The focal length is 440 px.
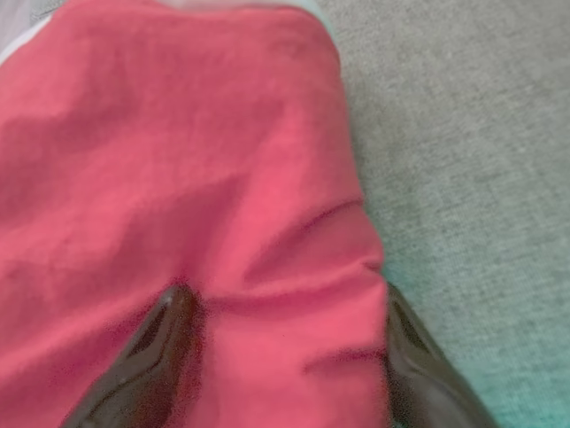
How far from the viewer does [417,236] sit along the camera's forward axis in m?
0.098

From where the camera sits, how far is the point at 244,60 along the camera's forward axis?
10.1 cm

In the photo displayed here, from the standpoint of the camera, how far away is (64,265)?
92 mm

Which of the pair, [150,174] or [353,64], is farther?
[353,64]

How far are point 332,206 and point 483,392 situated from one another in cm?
4.5

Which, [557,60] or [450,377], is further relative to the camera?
[557,60]

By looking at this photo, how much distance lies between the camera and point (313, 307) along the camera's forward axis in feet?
0.285

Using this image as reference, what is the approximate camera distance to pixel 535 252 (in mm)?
88

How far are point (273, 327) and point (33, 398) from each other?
5.1 centimetres

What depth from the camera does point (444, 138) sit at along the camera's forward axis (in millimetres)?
111

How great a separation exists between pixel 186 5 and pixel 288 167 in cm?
5.0

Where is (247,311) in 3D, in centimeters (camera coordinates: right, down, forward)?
(-0.8, 2.1, 9.1)

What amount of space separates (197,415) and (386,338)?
0.131ft

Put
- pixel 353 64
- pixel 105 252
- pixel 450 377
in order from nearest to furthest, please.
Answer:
1. pixel 450 377
2. pixel 105 252
3. pixel 353 64

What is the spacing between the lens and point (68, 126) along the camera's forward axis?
0.102 metres

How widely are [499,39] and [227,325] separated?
106mm

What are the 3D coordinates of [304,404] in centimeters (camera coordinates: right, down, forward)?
(0.3, 3.3, 7.3)

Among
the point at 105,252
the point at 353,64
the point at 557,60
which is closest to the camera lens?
the point at 105,252

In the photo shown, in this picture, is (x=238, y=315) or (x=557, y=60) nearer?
(x=238, y=315)

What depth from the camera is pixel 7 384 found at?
81 millimetres

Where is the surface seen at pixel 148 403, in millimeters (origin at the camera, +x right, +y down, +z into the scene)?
(-25, 34, 75)

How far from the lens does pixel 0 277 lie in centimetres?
9.1
